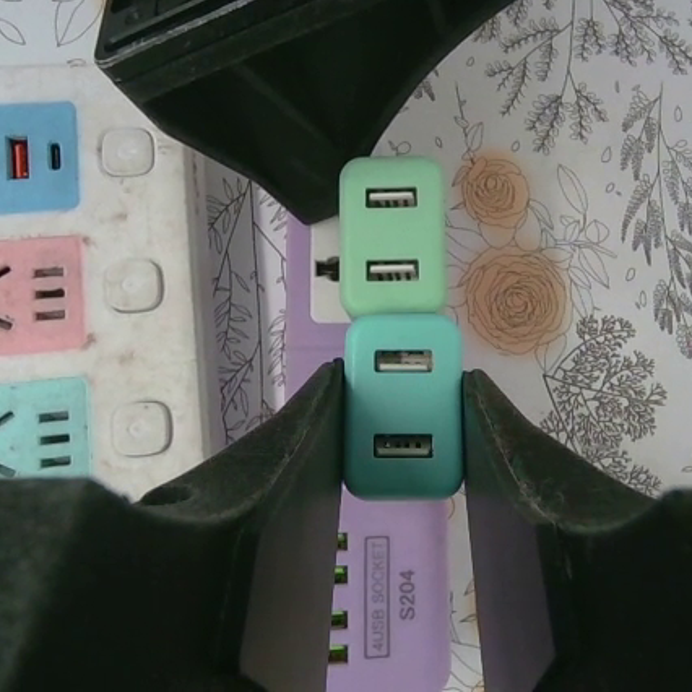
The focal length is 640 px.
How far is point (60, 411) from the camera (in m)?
0.181
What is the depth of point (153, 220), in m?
0.192
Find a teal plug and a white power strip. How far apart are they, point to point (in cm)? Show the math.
Teal plug: at (403, 358), depth ~ 13.9 cm
White power strip: at (69, 338), depth ~ 18.4 cm
Difference in the image plane ~ 9.8 cm
Depth difference = 18.4 - 13.9 = 4.5 cm
Total distance = sqrt(difference in the image plane**2 + depth difference**2) = sqrt(9.8**2 + 4.5**2) = 10.8 cm
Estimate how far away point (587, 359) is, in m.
0.237
